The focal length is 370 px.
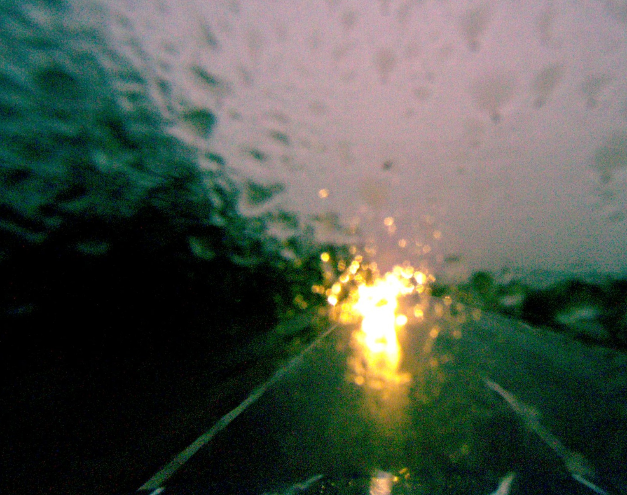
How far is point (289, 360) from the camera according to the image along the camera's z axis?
8.87 metres

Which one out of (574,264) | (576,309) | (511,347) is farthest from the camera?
(576,309)

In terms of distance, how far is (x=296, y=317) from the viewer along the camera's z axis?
21.6m

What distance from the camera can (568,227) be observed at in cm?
186

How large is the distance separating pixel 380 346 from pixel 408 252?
722 cm

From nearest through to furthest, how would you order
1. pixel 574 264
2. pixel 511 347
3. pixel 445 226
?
pixel 574 264
pixel 445 226
pixel 511 347

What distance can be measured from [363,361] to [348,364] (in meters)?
0.35

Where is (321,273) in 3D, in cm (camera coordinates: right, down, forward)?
(99, 299, 4411)

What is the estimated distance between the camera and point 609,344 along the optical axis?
28.3 ft

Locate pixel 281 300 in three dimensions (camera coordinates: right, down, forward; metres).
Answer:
(-2.48, 4.19, 30.49)

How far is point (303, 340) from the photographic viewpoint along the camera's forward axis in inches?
481

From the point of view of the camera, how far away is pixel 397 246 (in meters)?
2.75

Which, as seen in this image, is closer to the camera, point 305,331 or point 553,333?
point 553,333

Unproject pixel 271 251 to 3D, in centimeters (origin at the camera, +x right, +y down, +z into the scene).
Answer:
(-387, 43, 3740)

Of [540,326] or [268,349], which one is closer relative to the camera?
[268,349]

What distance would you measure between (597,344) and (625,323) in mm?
10112

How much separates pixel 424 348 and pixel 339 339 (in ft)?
10.3

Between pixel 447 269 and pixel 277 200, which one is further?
pixel 277 200

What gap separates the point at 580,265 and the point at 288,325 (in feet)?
52.6

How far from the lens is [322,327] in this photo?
600 inches

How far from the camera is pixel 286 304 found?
30674mm

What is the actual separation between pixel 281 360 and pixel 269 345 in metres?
3.09

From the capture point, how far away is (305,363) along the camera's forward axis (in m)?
8.11
